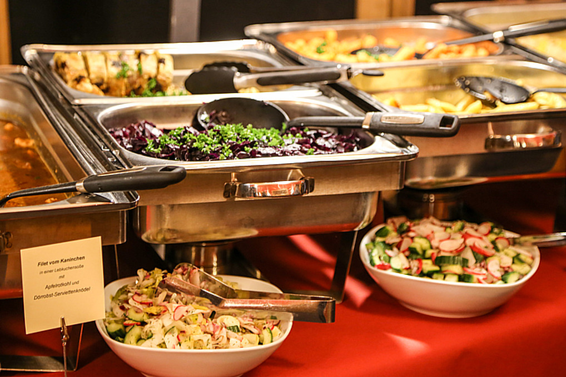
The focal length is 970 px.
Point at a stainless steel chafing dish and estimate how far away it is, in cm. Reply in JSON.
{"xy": [223, 181], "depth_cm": 111.5}
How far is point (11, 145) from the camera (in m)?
1.396
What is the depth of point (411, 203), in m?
1.410
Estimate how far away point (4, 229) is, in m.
1.003
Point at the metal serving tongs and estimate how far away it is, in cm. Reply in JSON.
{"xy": [249, 296], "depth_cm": 110.4}
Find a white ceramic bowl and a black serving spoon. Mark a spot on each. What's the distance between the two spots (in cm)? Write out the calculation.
White ceramic bowl: pixel (442, 289), depth ≈ 116.9 cm
Black serving spoon: pixel (365, 122), depth ≈ 125.0 cm
Difference in the image plane ≈ 22.5 cm
Depth difference = 125.0 − 116.9 = 8.1 cm
Straight-line distance = √(difference in the image plane² + depth difference²) = √(22.5² + 8.1²) = 23.9 cm
